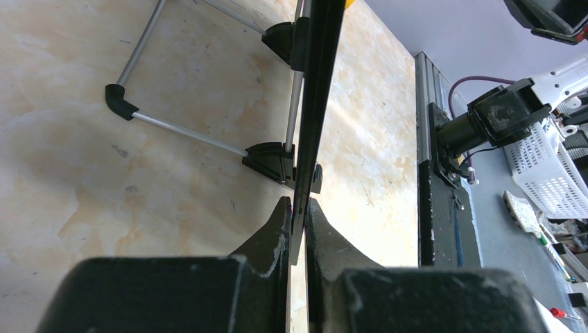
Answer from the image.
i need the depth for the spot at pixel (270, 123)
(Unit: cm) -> 28.5 cm
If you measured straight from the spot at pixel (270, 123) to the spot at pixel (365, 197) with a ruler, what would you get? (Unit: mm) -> 136 mm
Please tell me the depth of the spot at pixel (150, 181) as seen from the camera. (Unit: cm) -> 19.0 cm
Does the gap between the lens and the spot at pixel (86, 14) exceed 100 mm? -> yes
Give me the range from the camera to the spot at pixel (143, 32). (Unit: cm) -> 23.3 cm
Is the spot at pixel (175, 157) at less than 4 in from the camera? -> no
